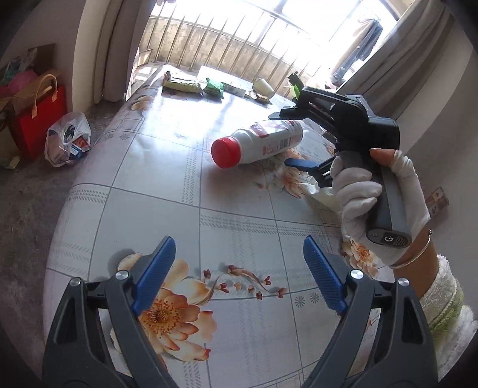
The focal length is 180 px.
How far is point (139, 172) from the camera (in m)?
0.183
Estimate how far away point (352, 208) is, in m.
0.141
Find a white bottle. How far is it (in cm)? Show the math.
Position in the image: (268, 138)
Endpoints: (251, 125), (262, 158)
Size in the image = √((262 − 251)² + (158 − 125)²) = 35 px
Physical size ≈ 5.0 cm
Distance from the camera = focal length × physical size ÷ size in the image = 180 × 5.0 ÷ 35 = 25.7 cm
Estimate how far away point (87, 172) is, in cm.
15.2
